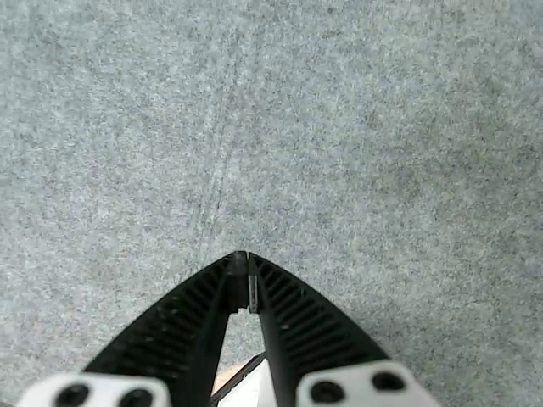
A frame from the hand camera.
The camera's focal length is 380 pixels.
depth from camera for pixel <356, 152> I'd estimate 24.0cm.
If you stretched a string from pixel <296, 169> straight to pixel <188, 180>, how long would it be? I'd say 7.0cm.
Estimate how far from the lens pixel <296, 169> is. 24.4cm from the camera.
